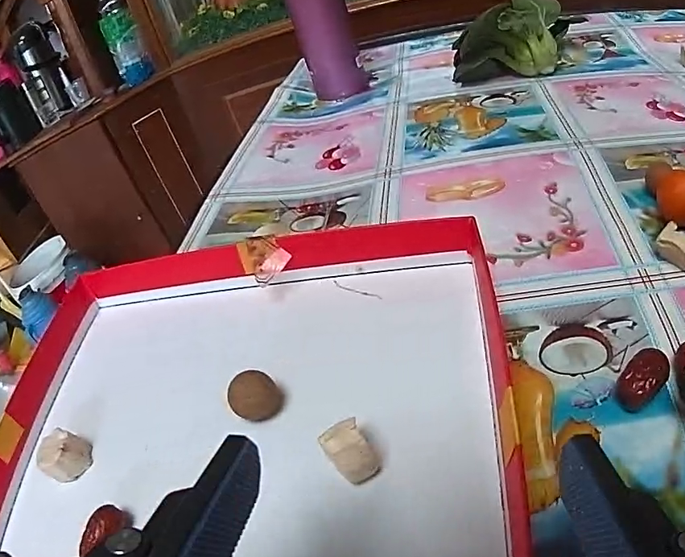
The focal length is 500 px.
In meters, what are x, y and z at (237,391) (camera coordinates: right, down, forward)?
(-0.046, 0.048, 0.208)

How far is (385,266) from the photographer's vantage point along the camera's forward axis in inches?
10.81

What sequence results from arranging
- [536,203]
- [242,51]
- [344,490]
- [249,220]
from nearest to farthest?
[344,490]
[536,203]
[249,220]
[242,51]

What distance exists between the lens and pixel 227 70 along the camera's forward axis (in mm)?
1328

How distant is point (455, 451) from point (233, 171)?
333 millimetres

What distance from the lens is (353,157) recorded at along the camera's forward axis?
1.358ft

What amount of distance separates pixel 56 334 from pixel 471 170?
303 millimetres

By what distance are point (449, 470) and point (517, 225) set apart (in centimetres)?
16.2

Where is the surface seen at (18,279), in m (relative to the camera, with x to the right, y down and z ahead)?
(-1.269, -0.021, 1.627)

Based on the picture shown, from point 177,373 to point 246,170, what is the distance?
0.754 feet

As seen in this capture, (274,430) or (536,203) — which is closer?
(274,430)

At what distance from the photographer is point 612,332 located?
20.2 centimetres

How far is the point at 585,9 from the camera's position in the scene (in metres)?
1.095

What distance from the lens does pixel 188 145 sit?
1483 millimetres

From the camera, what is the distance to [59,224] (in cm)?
153.1

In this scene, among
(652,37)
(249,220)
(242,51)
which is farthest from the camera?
(242,51)

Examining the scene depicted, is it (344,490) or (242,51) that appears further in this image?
(242,51)

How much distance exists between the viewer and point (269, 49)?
127.8 centimetres

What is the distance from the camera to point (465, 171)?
34.1cm

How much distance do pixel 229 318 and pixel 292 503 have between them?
12.5 centimetres

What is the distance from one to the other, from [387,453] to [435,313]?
8.1 centimetres

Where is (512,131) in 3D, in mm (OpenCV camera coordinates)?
(134, -121, 371)

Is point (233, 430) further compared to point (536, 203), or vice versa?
point (536, 203)
